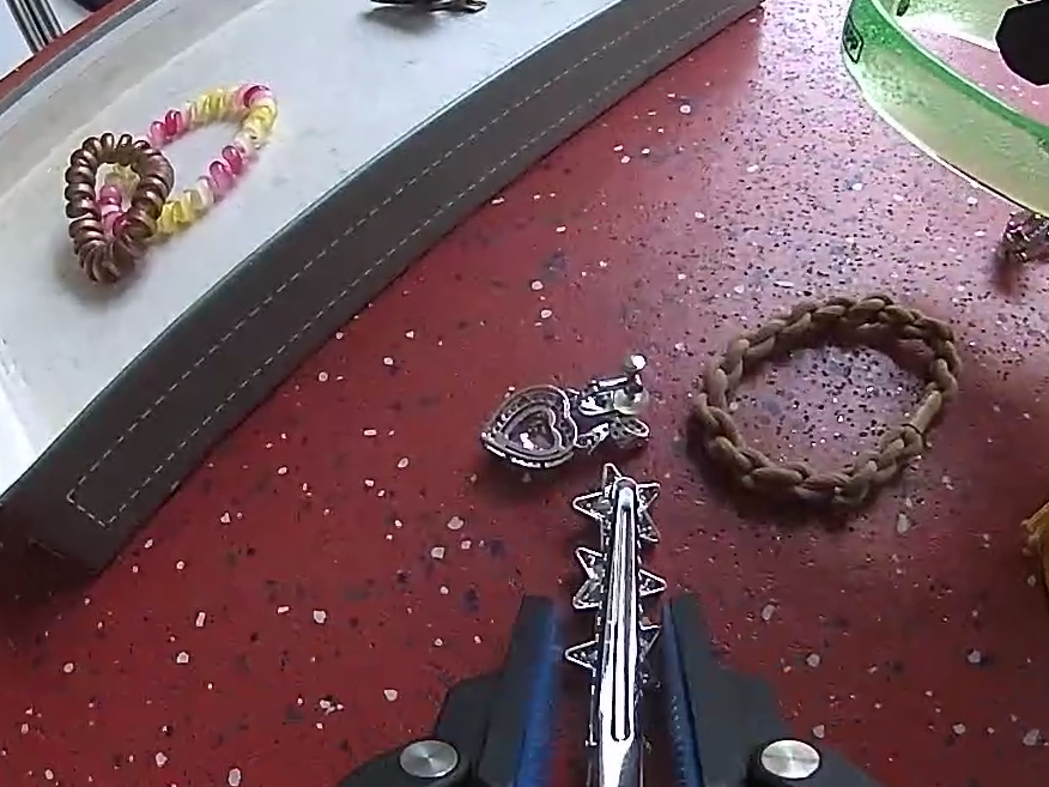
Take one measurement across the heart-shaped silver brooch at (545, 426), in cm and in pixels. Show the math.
Actual span ≈ 3.3 cm
Endpoints: (483, 444), (646, 398)
Span in the image = sqrt((646 - 483)^2 + (444 - 398)^2) = 169 px
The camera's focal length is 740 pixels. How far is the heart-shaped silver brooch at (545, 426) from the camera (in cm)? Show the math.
Distance = focal length * actual span / span in the image = 740 * 3.3 / 169 = 14.4 cm
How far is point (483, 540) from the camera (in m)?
0.140
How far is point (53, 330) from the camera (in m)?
0.173
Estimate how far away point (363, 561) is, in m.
0.138
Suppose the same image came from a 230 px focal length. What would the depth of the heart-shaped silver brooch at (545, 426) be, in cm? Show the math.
Distance = focal length * actual span / span in the image = 230 * 3.3 / 169 = 4.5 cm
